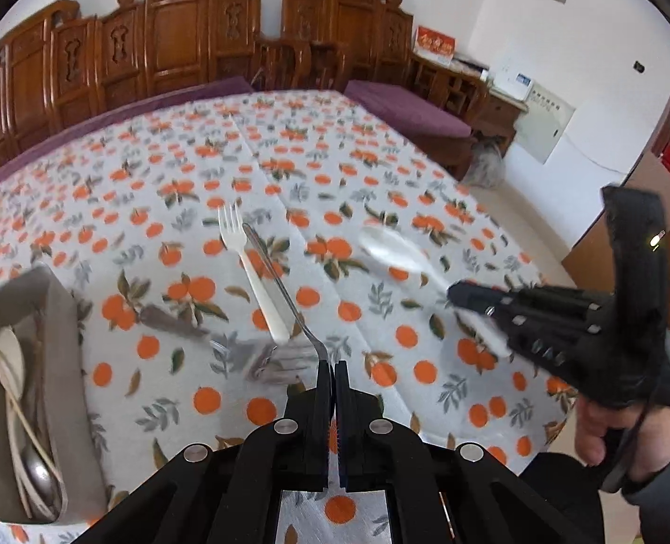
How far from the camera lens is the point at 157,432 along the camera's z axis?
15.2cm

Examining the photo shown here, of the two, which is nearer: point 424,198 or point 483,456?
point 483,456

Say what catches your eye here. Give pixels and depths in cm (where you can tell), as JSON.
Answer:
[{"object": "metal fork", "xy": [263, 359], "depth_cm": 20.5}, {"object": "metal spoon", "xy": [282, 293], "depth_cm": 24.5}, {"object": "grey tray", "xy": [70, 401]}, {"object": "cloth", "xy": [428, 189], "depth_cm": 40.2}]

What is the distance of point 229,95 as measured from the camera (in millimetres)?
847

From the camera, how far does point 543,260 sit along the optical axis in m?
1.262

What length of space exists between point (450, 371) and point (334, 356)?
4.04 inches

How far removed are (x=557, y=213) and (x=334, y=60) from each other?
1.430m

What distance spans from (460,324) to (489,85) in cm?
174.9

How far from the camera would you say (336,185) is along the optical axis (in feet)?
1.191

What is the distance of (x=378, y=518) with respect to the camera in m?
0.142

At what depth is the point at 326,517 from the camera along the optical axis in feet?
0.456

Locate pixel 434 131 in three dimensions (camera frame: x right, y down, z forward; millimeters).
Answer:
(366, -526, 939)

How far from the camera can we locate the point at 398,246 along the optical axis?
23.2cm

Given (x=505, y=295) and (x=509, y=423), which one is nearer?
(x=505, y=295)

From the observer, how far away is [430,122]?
92.7cm

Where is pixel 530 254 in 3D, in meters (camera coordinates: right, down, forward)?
(1.017, -0.114, 1.263)

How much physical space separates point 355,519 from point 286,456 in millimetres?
137

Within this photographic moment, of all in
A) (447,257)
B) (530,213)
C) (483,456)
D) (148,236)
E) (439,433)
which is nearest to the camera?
(483,456)
